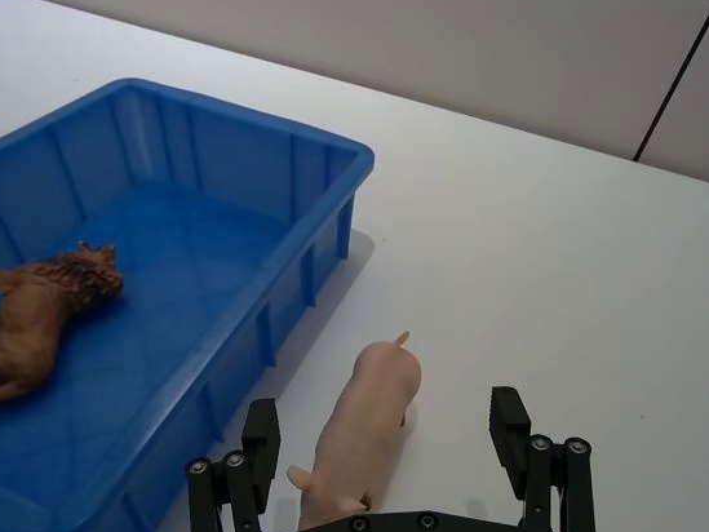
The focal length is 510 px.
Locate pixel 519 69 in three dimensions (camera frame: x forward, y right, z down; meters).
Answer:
(0.452, 0.148, -0.176)

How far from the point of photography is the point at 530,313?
1.014 ft

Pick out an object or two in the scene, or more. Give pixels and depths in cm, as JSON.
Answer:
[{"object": "blue box", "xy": [332, 160], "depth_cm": 30.1}, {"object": "reddish-brown animal doll", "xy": [31, 323], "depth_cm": 23.8}]

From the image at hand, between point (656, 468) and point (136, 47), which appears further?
point (136, 47)

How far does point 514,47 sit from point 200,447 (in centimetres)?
40.7

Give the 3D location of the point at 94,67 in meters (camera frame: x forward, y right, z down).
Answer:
(0.490, -0.246, -0.188)

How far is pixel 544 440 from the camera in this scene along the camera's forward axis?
0.149 m

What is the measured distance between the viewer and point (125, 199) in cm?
34.7

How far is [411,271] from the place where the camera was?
1.074 ft

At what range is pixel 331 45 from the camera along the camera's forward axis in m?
0.509

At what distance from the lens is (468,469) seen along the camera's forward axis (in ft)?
0.764

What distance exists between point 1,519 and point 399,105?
433 millimetres

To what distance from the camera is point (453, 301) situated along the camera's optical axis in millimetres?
311

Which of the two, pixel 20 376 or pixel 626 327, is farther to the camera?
pixel 626 327

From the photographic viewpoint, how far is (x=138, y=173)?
0.357 metres

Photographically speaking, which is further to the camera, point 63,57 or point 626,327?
point 63,57

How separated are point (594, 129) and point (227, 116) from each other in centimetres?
33.0

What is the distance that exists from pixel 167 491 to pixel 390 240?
0.676 feet
